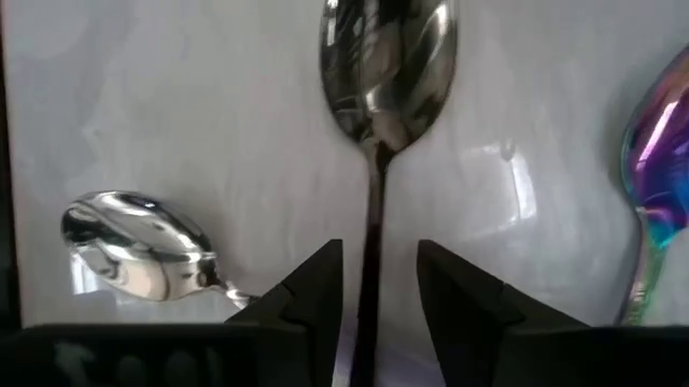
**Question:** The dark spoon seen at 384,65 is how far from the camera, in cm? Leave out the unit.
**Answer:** 10.3

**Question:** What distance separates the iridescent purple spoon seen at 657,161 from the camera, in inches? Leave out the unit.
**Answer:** 3.7

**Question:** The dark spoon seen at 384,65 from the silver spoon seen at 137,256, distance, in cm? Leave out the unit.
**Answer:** 9.7

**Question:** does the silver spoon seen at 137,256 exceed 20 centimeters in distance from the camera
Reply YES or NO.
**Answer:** NO.

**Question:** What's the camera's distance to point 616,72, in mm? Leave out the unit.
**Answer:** 109

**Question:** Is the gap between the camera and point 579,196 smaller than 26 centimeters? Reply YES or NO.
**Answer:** YES.

